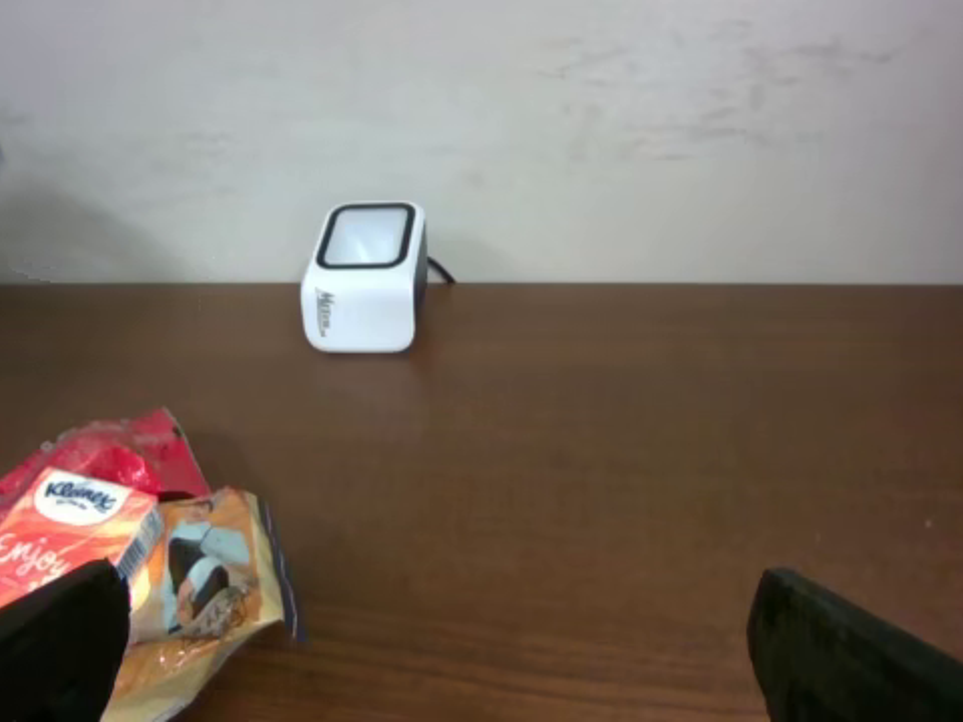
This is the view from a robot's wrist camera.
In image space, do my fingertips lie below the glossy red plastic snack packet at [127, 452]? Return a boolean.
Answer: True.
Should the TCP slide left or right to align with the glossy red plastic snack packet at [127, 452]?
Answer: Left.
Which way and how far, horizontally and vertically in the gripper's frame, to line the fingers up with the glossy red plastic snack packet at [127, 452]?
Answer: Left: 6.3 inches, down: 4.4 inches.
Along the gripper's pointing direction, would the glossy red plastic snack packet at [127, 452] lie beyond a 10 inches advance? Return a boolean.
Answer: False
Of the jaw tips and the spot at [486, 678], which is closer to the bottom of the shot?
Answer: The spot at [486, 678].
